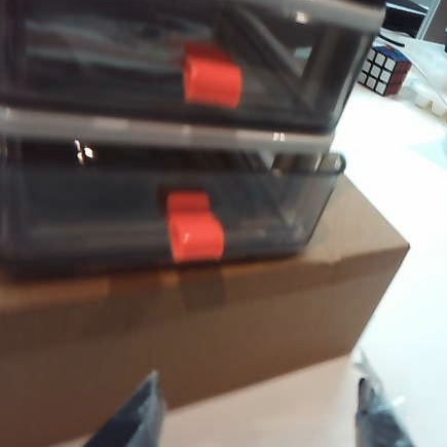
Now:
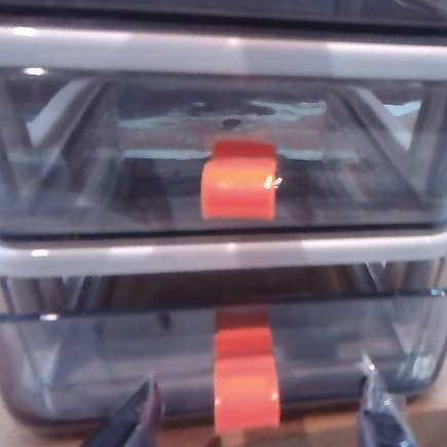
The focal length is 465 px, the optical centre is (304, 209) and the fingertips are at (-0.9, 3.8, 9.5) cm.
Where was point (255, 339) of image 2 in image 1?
[197, 199]
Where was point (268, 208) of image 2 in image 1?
[235, 98]
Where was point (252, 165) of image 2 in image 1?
[222, 64]
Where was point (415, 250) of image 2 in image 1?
[307, 146]
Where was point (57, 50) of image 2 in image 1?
out of view
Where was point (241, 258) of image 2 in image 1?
[192, 138]
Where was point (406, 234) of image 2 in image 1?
[301, 134]
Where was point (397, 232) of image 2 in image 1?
[295, 132]
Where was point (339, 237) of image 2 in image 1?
[259, 130]
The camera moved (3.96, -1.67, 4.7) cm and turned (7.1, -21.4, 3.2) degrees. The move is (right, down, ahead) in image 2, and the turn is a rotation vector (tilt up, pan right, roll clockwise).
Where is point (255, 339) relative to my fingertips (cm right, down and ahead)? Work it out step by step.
In image 1: (197, 199)
Lens distortion: small
With the camera's turn undone = (197, 199) rotated by (-7.1, 21.4, -3.2) degrees = (374, 258)
Shift in x = 374 - 255 = 119 px
Pixels from centre = 374 - 304 = 70 px
Depth = (focal length * move right - pixels from centre * move ahead) / shift = (465 * 3.96 - 70 * 4.7) / 119 = (1841.4 - 329) / 119 = 1512.4 / 119 = 12.7 cm
Right of the camera = (x - centre x) * depth / focal length = (255 - 304) * 12.7 / 465 = -1.3 cm
Down from the camera = (y - centre y) * depth / focal length = (339 - 209) * 12.7 / 465 = 3.6 cm
From the fingertips = (right, down, depth) - fingertips = (-1.3, 3.6, 12.7) - (-0.9, 3.8, 9.5) = (-0.4, -0.2, 3.2) cm
Between the fingers? no
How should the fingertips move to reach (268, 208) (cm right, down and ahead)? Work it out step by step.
In image 1: (235, 98)
Lens distortion: small
With the camera's turn undone = (235, 98) rotated by (-7.1, 21.4, -3.2) degrees = (406, 156)
Shift in x = 406 - 268 = 138 px
Pixels from centre = 406 - 304 = 102 px
Depth = (focal length * move right - pixels from centre * move ahead) / shift = (465 * 3.96 - 102 * 4.7) / 138 = (1841.4 - 479.4) / 138 = 1362 / 138 = 9.9 cm
Right of the camera = (x - centre x) * depth / focal length = (268 - 304) * 9.9 / 465 = -0.8 cm
Down from the camera = (y - centre y) * depth / focal length = (208 - 209) * 9.9 / 465 = 0.0 cm
From the fingertips = (right, down, depth) - fingertips = (-0.8, 0.0, 9.9) - (-0.9, 3.8, 9.5) = (0.1, -3.8, 0.4) cm
Between the fingers? no
